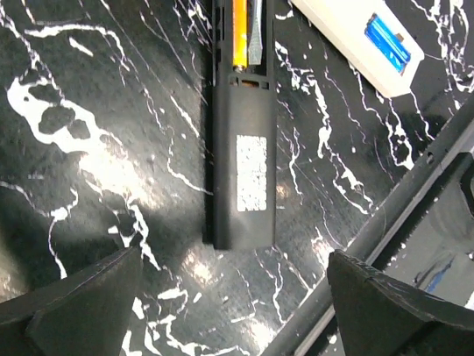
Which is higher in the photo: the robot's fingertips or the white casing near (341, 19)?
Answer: the white casing near (341, 19)
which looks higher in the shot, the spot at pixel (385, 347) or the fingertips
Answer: the fingertips
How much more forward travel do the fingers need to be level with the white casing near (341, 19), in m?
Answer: 0.145 meters
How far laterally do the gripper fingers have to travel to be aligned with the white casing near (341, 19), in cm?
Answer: right 6.6 centimeters
